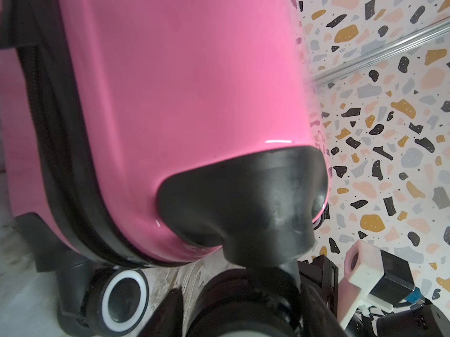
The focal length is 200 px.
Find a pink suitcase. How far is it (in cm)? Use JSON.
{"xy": [168, 156], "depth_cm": 6.8}
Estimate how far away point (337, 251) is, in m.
0.681
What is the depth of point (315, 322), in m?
0.073
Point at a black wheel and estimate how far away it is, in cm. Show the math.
Pixel: (73, 325)
Endpoints: (56, 314), (90, 336)
Size in the image = √((90 − 56)² + (336 − 314)²) = 40 px
Physical size ≈ 3.4 cm
Depth = focal length × physical size ÷ size in the image = 200 × 3.4 ÷ 40 = 17.0 cm
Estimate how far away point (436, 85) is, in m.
0.614
